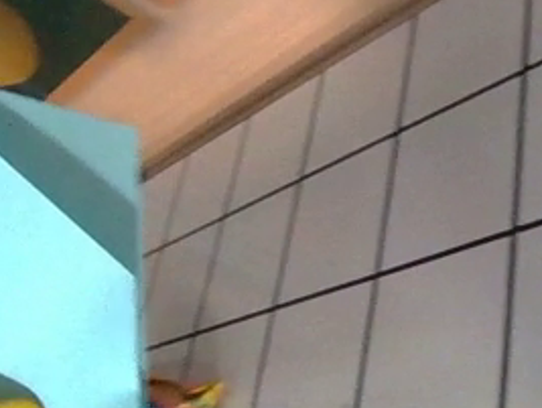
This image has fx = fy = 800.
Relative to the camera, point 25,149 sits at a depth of 24.3 cm.
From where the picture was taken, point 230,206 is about 65.6 cm away.
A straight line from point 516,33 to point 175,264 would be 36.1 cm long.
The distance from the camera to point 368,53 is 58.2 cm.
